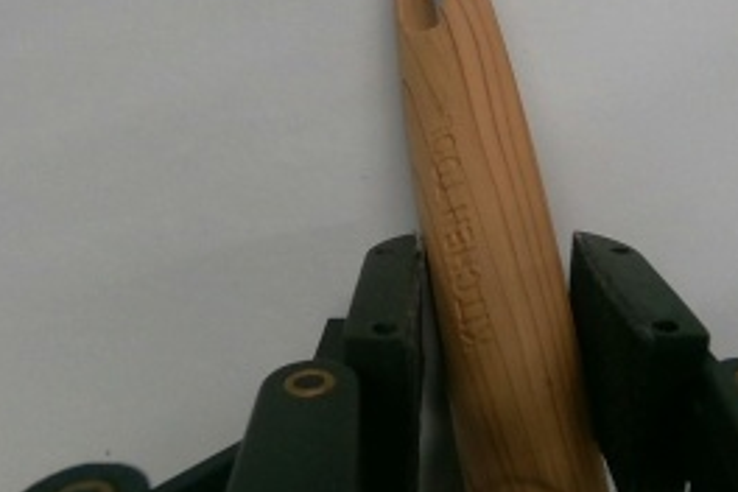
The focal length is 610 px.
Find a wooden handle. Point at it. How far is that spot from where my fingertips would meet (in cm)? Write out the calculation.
Where the fingertips would meet: pixel (485, 292), depth ≈ 11.4 cm
Wooden handle: pixel (498, 197), depth ≈ 8.9 cm
Ahead = object depth − fingertip depth = 8.9 − 11.4 = -2.5 cm
Right of the fingertips ≈ 0.0 cm
Down from the fingertips ≈ -1.5 cm
Straight-line distance = √(ahead² + right² + down²) = √((-2.5)² + 0.0² + (-1.5)²) = 2.9 cm
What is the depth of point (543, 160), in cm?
12.2
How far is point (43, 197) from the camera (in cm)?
11.5
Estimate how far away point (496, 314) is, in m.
0.09
